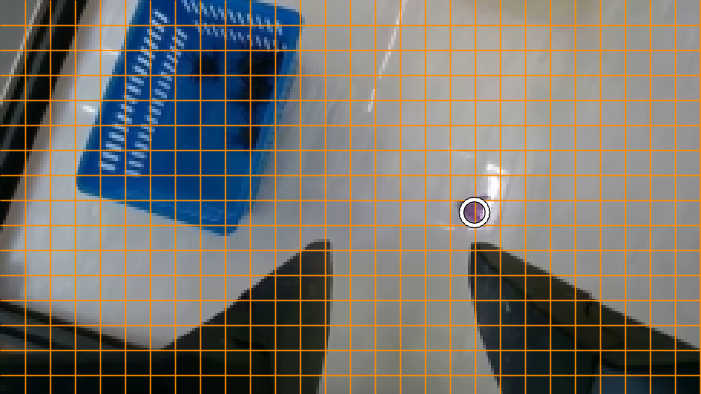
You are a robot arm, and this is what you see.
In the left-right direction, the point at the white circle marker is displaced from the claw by seventy millimetres right.
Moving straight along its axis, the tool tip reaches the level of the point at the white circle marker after two hundred millimetres.
